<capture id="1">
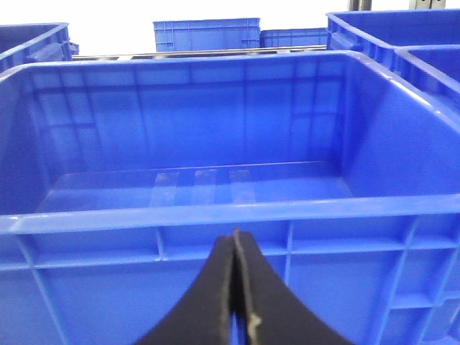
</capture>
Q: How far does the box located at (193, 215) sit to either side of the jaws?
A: Left: 19mm.
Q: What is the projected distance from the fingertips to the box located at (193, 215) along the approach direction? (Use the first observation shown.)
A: Approx. 51mm.
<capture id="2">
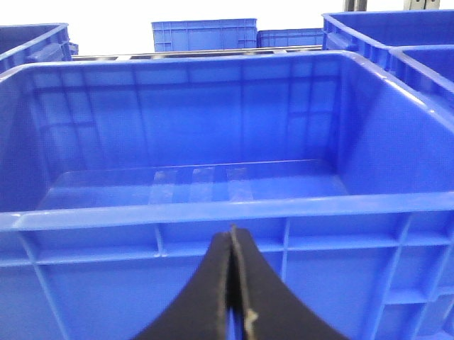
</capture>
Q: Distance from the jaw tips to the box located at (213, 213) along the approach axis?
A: Approx. 51mm.
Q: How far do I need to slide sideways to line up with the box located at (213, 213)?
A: Left: 8mm.
